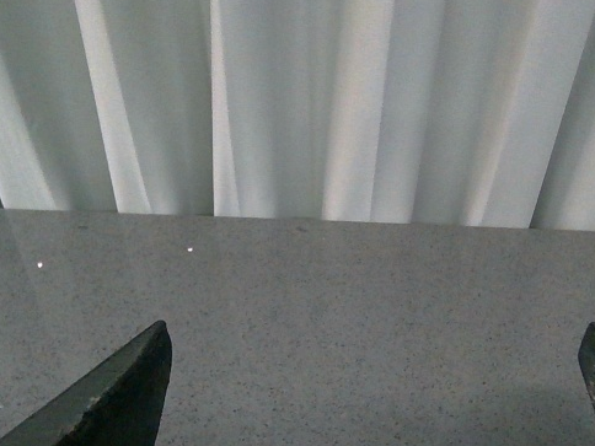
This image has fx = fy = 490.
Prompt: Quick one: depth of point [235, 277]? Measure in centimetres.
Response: 56.4 cm

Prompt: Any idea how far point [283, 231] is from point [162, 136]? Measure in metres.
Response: 0.196 m

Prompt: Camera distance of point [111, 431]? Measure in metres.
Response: 0.077 m

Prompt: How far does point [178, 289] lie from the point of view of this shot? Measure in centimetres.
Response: 54.5 cm

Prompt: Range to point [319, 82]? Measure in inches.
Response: 23.8 in

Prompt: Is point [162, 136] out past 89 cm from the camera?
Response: No

